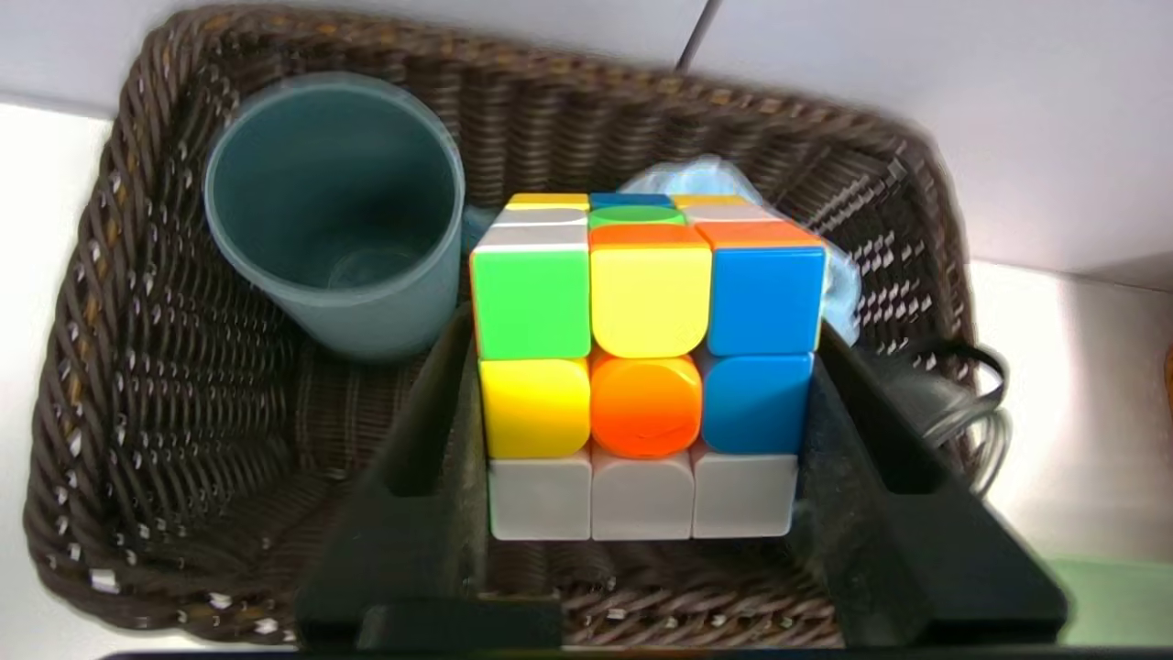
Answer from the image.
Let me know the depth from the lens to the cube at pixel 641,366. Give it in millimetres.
93 mm
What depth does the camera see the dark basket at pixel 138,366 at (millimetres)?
186 mm
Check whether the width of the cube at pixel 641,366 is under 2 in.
yes
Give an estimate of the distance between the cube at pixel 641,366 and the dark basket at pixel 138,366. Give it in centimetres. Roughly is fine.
18 cm
